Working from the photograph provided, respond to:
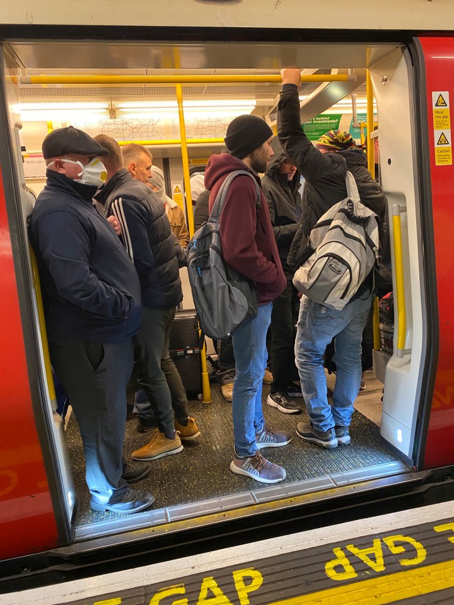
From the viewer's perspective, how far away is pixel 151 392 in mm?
2684

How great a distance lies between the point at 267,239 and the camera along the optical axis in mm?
2307

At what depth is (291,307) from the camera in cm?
361

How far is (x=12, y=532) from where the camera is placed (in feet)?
6.25

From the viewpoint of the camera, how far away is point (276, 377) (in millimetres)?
3486

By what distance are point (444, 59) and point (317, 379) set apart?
180 centimetres

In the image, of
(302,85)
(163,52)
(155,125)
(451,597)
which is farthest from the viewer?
(155,125)

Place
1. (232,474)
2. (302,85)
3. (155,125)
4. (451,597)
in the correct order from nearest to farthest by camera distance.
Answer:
(451,597), (232,474), (302,85), (155,125)

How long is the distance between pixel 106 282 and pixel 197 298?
0.44 m

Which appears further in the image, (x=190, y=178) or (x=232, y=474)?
(x=190, y=178)

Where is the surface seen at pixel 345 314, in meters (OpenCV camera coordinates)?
(0.69, 0.07, 2.60)

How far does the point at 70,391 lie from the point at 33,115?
159 inches

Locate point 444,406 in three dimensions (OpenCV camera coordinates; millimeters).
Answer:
(1137, 546, 2328)

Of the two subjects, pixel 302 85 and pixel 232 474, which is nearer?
pixel 232 474

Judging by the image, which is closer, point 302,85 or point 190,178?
point 302,85

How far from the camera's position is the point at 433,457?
2.39 meters

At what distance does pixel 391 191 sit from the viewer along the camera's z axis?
243 cm

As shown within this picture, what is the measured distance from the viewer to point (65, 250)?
182 centimetres

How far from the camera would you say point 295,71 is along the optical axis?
8.02 feet

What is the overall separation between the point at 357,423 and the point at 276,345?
0.83 metres

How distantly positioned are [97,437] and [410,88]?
7.46 feet

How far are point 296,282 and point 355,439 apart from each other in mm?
1123

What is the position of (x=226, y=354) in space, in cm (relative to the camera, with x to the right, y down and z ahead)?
(-1, 45, 388)
